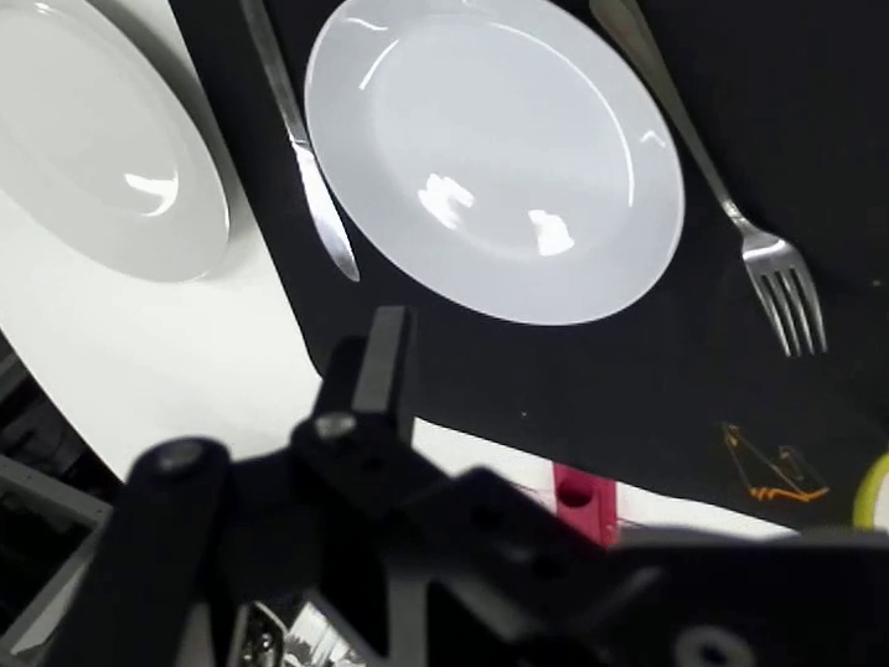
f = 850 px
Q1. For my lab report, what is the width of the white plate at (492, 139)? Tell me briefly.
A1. Roughly 0.19 m.

